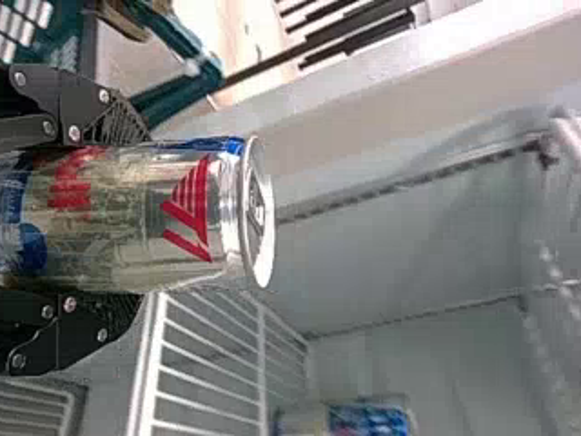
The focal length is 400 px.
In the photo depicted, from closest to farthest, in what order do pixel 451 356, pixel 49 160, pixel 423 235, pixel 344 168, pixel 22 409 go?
pixel 49 160, pixel 344 168, pixel 423 235, pixel 451 356, pixel 22 409

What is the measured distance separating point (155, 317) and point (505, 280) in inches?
14.93

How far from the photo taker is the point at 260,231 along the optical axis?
0.142 m

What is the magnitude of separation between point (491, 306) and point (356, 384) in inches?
7.93

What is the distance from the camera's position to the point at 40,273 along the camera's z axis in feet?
0.422

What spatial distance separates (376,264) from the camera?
402mm

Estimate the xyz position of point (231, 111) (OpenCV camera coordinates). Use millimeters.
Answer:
(-41, -74, 273)

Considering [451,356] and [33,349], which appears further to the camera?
[451,356]

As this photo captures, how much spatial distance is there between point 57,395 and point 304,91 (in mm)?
704

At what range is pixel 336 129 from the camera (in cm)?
25.5

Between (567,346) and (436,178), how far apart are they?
0.231 m

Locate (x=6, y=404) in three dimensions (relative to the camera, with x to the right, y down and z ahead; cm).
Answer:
(-44.0, 28.8, 59.2)

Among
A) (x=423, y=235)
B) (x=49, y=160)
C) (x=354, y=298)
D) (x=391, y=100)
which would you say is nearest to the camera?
(x=49, y=160)

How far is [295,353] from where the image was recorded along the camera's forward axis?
54.4 cm

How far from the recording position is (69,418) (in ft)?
2.196

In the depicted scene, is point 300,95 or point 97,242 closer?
point 97,242

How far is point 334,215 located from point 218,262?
210mm

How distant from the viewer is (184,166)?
0.417 ft

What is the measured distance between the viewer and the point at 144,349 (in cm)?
25.8

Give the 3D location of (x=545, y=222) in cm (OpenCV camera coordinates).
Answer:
(21.2, 0.4, 33.3)

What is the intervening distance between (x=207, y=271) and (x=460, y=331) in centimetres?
48.6

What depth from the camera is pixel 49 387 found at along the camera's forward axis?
658 millimetres
